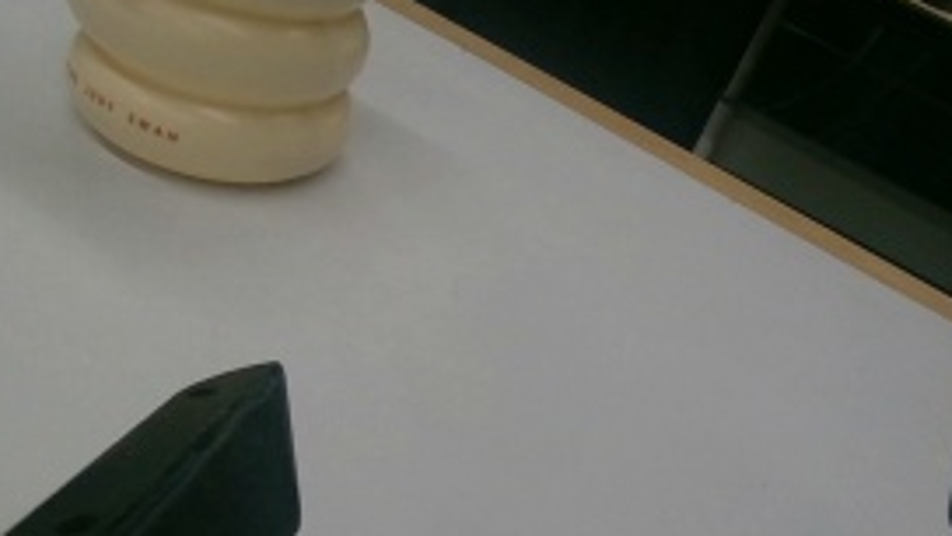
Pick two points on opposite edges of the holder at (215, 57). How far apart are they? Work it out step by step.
Physical size ~ 10.3 cm
Edge pixels: (68, 56), (365, 56)
Size in the image = 365 - 68 = 297 px
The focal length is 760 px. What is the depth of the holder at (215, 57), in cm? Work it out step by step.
Depth = focal length * physical size / size in the image = 760 * 10.3 / 297 = 26.4 cm
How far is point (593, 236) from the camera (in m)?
0.364
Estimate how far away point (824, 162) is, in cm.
175.3
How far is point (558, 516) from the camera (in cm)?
22.4
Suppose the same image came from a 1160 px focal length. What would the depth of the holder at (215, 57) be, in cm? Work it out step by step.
Depth = focal length * physical size / size in the image = 1160 * 10.3 / 297 = 40.2 cm
